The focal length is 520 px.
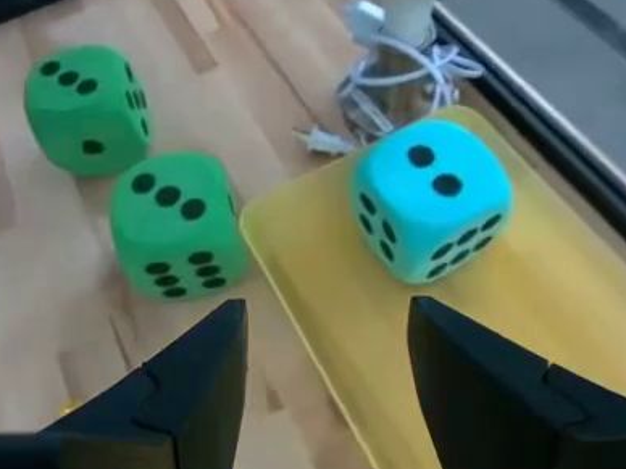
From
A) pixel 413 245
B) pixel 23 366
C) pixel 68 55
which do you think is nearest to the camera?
pixel 413 245

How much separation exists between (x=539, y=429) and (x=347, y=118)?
417mm

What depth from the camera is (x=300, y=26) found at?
53.3 centimetres

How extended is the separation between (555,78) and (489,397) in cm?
189.9

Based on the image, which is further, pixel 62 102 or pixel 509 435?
pixel 62 102

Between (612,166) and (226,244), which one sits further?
(612,166)

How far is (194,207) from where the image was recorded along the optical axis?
33.8 centimetres

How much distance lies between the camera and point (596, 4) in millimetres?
1889

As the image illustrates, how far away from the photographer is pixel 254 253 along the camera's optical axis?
0.405 meters

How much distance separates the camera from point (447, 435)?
0.291ft

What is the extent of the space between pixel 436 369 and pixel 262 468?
10.92 inches

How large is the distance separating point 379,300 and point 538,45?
174.0 cm

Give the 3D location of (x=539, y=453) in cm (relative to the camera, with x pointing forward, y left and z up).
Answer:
(6.3, -2.7, -2.6)

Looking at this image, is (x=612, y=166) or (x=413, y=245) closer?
(x=413, y=245)

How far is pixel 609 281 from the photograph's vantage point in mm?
380

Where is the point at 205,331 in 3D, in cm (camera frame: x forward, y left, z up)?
(8.8, 1.8, -1.6)

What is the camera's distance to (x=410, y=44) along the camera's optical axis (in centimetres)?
39.0

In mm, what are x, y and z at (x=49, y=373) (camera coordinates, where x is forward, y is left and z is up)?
(369, 190, -100)

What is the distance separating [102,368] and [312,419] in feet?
0.506

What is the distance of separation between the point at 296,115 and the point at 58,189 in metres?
0.218

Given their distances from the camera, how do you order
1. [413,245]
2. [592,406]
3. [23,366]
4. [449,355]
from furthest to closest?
[23,366]
[413,245]
[449,355]
[592,406]

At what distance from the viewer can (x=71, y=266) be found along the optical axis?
1.347 ft

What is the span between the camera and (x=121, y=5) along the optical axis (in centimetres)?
57.1
